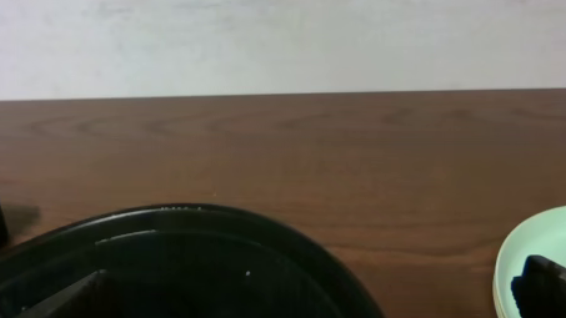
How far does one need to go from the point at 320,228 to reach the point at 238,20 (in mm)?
341

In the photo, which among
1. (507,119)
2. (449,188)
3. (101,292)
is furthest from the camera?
(507,119)

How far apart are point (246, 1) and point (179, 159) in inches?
9.20

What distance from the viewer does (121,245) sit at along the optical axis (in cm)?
35.4

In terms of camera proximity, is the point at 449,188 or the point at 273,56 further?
the point at 273,56

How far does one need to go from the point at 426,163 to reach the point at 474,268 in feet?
0.474

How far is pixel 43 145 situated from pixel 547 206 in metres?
0.594

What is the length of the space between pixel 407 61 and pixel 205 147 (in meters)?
0.298

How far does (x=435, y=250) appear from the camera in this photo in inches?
12.57

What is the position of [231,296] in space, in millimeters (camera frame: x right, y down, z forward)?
(-37, 100, 299)

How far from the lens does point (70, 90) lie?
26.59 inches

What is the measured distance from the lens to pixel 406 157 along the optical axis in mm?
436

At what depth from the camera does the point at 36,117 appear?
637mm

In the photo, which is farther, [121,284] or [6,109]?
[6,109]

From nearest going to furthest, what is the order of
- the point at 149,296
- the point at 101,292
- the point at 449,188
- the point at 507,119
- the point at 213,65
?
the point at 101,292 → the point at 149,296 → the point at 449,188 → the point at 507,119 → the point at 213,65

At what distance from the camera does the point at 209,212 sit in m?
0.363

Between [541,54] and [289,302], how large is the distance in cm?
47.9

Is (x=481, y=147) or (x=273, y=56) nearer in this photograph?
(x=481, y=147)

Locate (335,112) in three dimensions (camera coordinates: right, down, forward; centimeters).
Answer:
(7.2, -6.3, 54.7)

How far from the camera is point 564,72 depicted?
0.525 m

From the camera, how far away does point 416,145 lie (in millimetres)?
454

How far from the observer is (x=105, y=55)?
2.061ft

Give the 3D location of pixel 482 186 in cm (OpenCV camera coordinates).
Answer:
(19.3, 2.7, 37.9)
